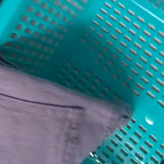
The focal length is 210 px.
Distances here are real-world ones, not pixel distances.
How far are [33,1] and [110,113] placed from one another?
130 mm

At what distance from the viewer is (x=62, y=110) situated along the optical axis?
0.655ft

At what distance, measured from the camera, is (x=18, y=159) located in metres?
0.200

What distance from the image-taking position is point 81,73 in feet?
0.950

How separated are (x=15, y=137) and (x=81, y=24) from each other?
0.518 feet

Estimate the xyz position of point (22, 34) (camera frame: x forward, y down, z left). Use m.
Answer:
(0.221, -0.049, 0.064)

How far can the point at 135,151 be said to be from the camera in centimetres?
27.9

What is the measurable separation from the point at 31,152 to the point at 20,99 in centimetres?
4.6

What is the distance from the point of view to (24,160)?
0.201 metres

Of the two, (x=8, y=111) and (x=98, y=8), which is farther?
(x=98, y=8)

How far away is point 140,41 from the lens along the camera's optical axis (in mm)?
267

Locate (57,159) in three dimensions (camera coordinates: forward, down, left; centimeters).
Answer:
(20.4, 6.4, 2.3)

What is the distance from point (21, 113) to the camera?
0.197 meters

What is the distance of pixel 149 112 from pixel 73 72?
0.352ft

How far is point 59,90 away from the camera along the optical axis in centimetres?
19.8

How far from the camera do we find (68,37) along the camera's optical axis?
0.282 metres

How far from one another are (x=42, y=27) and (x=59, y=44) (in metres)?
0.048

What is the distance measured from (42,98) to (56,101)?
0.013m

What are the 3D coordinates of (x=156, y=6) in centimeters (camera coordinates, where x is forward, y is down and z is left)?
(24.8, -8.6, -9.1)
